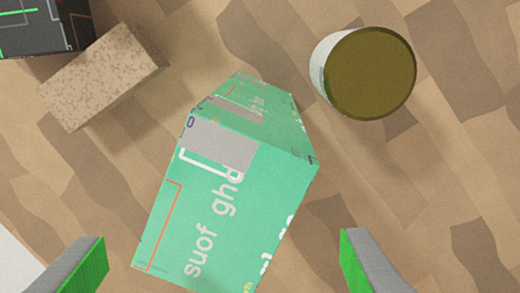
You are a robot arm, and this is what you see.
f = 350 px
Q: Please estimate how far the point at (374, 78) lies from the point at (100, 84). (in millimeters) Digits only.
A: 258
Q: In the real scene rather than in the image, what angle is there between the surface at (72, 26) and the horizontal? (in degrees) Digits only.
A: 90
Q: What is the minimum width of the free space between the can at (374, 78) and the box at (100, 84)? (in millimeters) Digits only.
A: 151
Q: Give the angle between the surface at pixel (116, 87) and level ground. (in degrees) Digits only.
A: 0
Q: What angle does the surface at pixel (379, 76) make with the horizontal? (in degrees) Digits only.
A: 0
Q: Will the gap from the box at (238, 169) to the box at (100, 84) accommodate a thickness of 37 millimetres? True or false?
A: true
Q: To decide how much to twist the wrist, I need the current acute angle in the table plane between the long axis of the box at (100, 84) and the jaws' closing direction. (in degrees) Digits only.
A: 33
